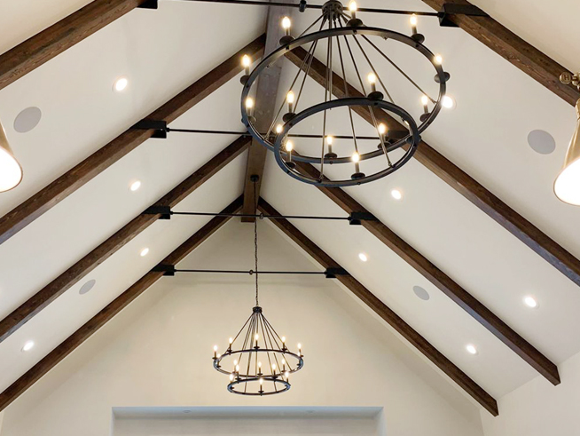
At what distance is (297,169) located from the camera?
24.0ft

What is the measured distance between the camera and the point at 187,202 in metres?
7.57

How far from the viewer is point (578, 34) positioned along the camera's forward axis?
4.02 meters

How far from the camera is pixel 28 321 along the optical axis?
6244 millimetres

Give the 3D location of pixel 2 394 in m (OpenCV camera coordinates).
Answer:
(-3.51, 2.15, 7.18)

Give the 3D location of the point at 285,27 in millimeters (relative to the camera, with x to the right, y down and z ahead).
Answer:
(-24, -881, 2863)

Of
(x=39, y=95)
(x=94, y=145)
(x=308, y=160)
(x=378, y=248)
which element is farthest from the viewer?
(x=378, y=248)

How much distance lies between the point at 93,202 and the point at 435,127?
10.5ft

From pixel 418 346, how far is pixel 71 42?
234 inches

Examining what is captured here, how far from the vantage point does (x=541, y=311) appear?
20.4 ft

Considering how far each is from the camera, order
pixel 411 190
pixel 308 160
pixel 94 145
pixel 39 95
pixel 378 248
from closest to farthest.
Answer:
pixel 308 160
pixel 39 95
pixel 94 145
pixel 411 190
pixel 378 248

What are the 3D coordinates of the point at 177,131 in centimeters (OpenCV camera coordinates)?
(-106, -81, 574)

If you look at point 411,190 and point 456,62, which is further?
point 411,190

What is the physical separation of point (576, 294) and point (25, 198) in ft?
16.4

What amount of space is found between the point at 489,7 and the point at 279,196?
4.38m

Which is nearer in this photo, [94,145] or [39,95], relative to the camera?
[39,95]

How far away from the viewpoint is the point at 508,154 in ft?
16.6

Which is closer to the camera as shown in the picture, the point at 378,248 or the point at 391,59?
the point at 391,59

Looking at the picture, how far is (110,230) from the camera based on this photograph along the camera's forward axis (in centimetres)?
632

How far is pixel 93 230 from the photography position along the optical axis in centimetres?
604

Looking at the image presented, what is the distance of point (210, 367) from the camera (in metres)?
7.97

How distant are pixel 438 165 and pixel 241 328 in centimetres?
352

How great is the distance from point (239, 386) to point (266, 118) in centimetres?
368
